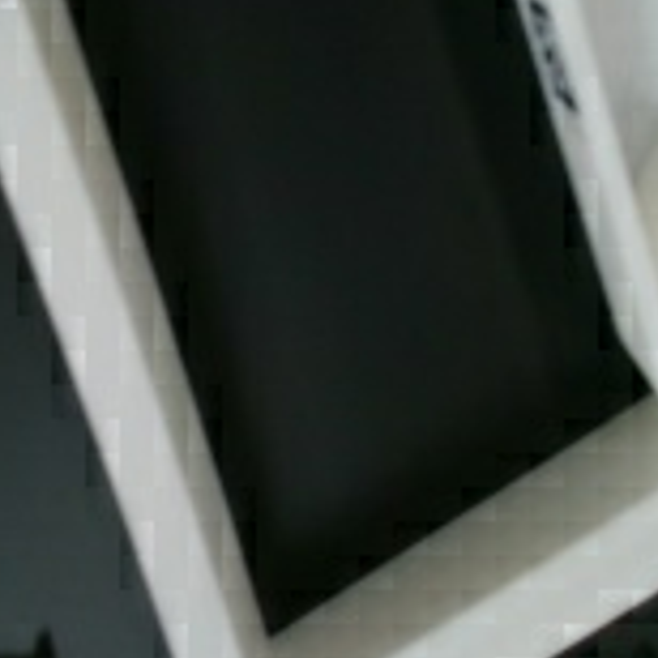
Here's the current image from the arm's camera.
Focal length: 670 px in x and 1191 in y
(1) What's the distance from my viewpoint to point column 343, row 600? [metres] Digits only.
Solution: 0.249
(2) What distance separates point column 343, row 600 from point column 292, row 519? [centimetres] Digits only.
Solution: 2.6
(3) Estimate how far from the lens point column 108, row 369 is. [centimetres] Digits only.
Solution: 19.6
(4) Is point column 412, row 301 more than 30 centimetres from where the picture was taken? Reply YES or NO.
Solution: NO
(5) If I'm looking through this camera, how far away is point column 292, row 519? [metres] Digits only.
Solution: 0.245
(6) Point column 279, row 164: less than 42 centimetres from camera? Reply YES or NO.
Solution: YES
